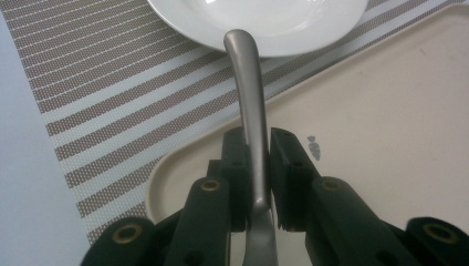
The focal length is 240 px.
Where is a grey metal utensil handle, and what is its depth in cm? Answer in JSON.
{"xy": [240, 43], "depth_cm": 11.4}
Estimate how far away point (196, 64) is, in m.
0.21
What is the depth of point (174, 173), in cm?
16.8
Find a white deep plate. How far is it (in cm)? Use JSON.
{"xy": [293, 26], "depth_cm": 22.3}
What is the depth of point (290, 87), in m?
0.21
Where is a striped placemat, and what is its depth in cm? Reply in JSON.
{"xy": [132, 87], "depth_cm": 19.8}
